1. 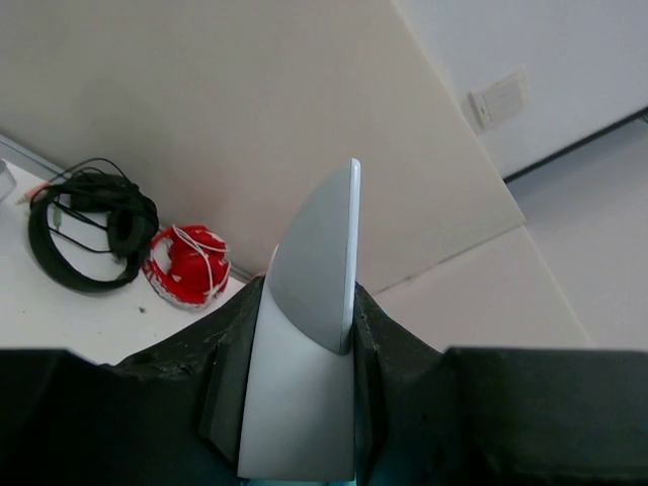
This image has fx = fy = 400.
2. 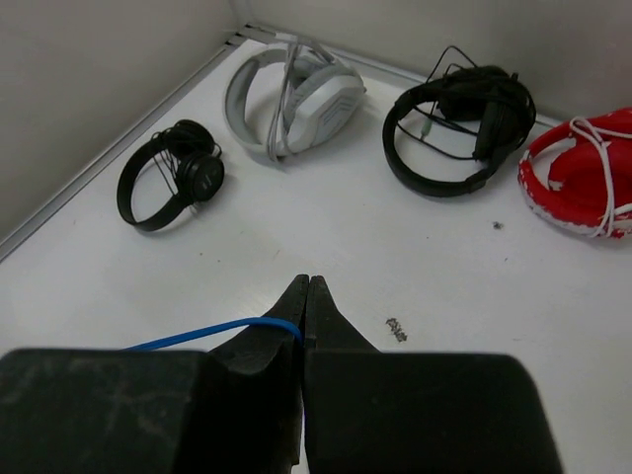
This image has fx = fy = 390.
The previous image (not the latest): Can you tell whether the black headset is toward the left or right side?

left

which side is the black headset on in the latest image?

right

